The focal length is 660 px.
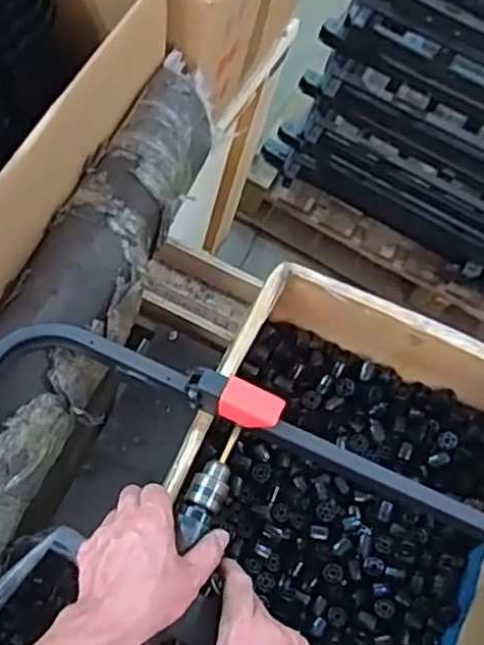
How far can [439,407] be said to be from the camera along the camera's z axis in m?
0.801

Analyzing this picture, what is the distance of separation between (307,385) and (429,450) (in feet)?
0.515

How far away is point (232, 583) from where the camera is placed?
0.523m

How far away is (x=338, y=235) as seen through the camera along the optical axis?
1.669 m

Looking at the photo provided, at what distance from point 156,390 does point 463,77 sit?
84.4 cm

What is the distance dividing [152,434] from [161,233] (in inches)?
9.62

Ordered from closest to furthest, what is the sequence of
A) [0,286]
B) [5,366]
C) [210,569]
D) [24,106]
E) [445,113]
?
[210,569] → [5,366] → [0,286] → [24,106] → [445,113]

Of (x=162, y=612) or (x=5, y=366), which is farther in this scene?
(x=5, y=366)

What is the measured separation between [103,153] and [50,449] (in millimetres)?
330

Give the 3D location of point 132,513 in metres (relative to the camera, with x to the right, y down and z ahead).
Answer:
(-0.090, 0.158, 0.520)

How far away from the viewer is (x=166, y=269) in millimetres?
951

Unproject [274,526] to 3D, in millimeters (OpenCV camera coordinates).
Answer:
(36, 235, 740)

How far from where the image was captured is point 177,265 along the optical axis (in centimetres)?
95.4

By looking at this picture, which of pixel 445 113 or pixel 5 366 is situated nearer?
pixel 5 366

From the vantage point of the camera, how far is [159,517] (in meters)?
0.513

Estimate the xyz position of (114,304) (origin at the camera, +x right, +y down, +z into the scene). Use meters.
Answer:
(-0.133, -0.016, 0.676)

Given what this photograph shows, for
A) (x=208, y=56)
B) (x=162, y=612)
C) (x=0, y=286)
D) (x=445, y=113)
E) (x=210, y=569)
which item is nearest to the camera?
(x=162, y=612)

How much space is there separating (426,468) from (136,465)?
0.340 meters

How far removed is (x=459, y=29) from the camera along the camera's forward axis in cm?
123.3

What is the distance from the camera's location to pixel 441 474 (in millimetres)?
776

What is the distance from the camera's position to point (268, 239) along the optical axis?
5.854 feet

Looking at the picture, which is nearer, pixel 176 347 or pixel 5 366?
pixel 5 366

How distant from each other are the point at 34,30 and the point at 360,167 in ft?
3.094
